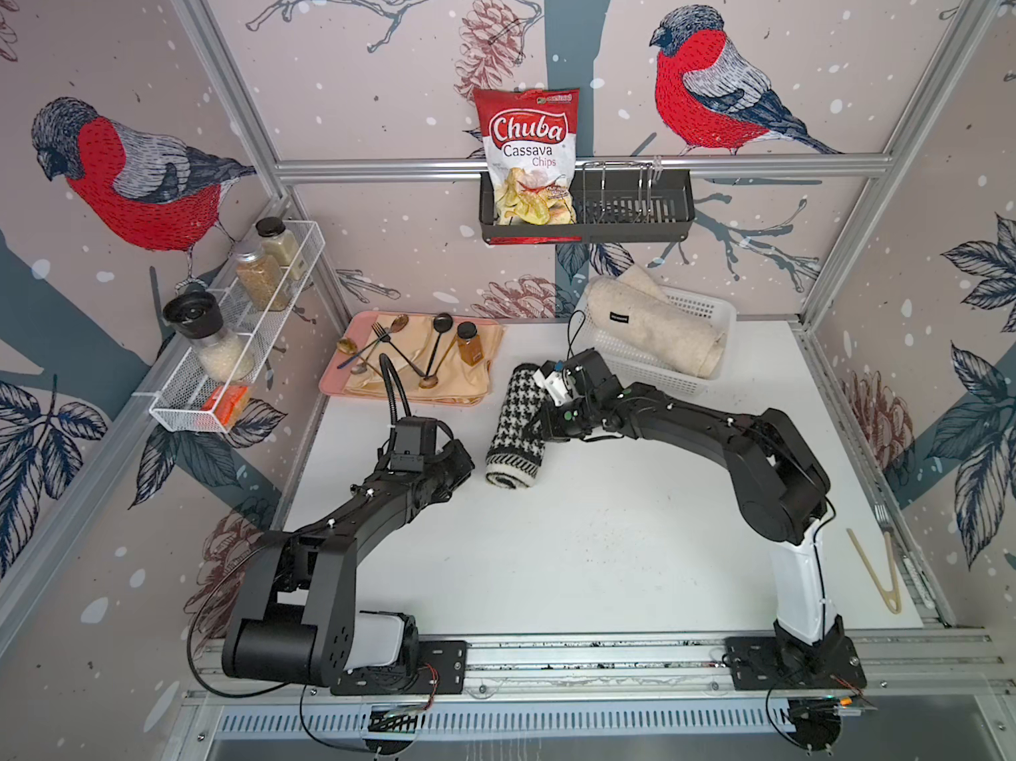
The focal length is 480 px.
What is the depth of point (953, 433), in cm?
83.1
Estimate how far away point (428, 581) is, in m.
0.820
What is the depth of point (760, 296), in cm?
122.7
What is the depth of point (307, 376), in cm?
113.2
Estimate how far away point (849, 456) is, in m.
0.992
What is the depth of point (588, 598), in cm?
84.0
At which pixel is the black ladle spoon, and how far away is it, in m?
(443, 323), 1.216 m
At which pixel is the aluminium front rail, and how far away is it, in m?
(569, 670), 0.758 m
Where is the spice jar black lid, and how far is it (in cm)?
(277, 242), 82.1 cm
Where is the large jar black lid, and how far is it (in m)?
(196, 316), 0.647 m
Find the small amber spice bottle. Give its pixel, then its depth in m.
(470, 351), 1.099 m
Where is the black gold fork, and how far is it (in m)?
(379, 331), 1.202 m
